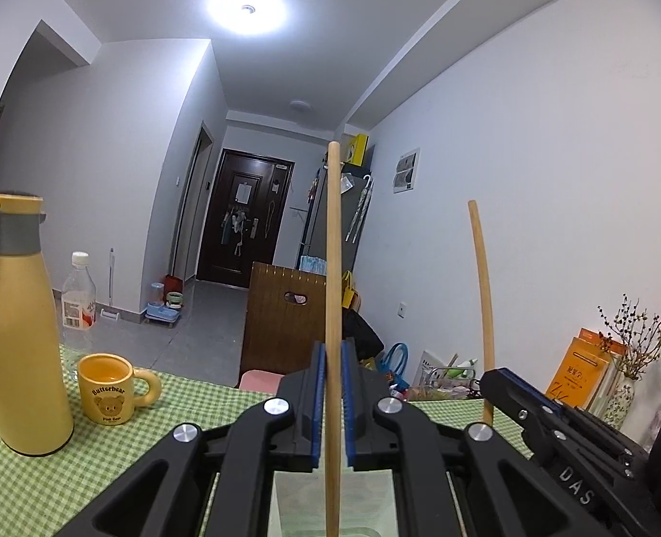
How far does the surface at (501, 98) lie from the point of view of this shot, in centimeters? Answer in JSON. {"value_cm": 119}
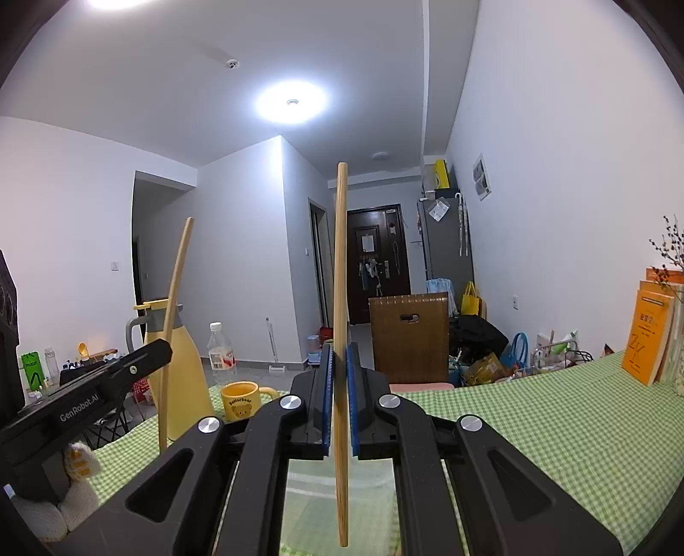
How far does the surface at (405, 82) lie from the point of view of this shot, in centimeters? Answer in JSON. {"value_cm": 189}
